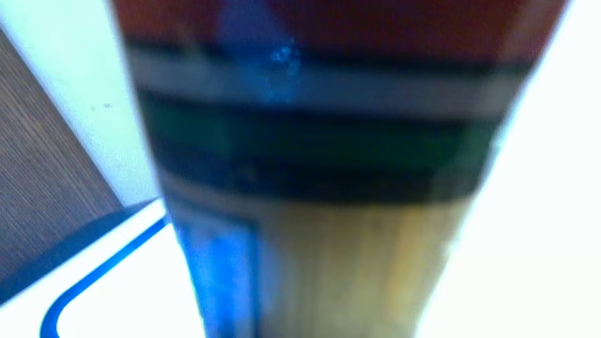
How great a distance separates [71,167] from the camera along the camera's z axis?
0.213 meters

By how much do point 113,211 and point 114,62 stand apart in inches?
4.27

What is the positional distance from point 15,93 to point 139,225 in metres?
0.127

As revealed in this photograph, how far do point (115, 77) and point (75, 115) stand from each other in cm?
4.7

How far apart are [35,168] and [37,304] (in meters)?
0.110

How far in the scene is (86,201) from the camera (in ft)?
0.710

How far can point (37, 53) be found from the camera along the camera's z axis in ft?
0.669

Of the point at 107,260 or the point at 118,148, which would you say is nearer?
the point at 107,260

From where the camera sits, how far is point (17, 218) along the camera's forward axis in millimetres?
176

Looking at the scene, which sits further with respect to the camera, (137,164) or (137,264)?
(137,164)

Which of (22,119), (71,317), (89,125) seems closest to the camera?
(71,317)

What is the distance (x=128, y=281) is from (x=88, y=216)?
0.093 m

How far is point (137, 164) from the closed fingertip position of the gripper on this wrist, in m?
0.183

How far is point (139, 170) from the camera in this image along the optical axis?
0.229 metres

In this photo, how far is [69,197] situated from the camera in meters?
0.206

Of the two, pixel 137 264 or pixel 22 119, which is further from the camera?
pixel 22 119

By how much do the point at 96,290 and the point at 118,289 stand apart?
10 mm

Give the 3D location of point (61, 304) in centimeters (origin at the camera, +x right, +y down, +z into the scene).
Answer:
(-9.8, 5.7, 12.6)

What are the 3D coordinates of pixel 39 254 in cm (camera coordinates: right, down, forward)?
(-15.3, 5.2, 17.8)

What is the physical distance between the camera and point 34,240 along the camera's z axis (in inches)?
7.05

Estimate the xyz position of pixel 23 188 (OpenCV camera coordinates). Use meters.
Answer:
(-0.166, 0.012, 0.183)

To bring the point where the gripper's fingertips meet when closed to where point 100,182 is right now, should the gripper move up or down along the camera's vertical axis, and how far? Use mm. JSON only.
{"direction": "up", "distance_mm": 24}

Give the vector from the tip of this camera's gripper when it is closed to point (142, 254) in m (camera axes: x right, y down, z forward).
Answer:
(-0.082, 0.011, 0.065)

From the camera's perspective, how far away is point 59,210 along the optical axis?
19.8 centimetres

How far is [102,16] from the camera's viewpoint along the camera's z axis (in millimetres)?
188

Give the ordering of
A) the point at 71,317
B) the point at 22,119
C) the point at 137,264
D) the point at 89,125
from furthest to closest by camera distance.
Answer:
the point at 89,125 > the point at 22,119 > the point at 137,264 > the point at 71,317
